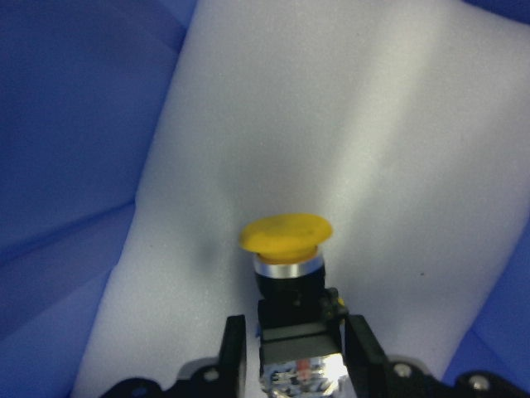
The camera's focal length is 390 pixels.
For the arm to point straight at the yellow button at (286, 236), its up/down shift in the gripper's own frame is 41mm up.
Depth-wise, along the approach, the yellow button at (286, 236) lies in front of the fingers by 6mm.
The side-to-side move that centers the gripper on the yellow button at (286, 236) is 4mm to the left.
